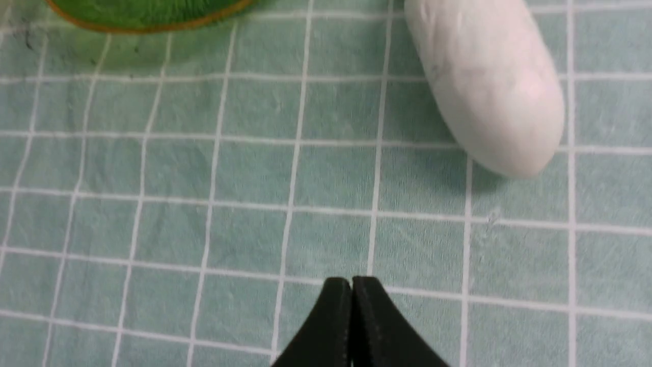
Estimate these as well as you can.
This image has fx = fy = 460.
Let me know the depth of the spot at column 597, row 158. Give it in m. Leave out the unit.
0.227
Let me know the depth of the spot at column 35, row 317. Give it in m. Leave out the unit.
0.284
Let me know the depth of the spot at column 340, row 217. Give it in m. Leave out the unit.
0.251
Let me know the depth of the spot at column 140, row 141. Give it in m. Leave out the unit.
0.289
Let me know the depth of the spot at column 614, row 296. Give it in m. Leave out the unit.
0.213
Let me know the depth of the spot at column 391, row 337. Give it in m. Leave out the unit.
0.085
